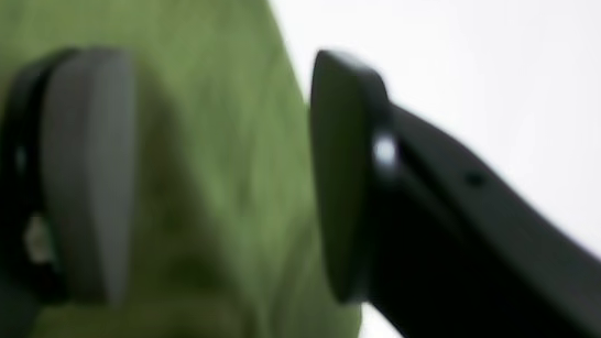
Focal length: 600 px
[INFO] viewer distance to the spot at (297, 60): 9 inches
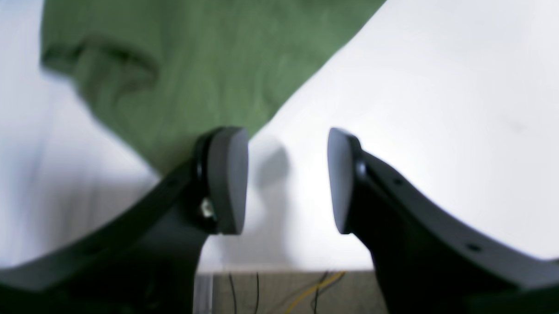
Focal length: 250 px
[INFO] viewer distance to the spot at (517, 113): 7 inches
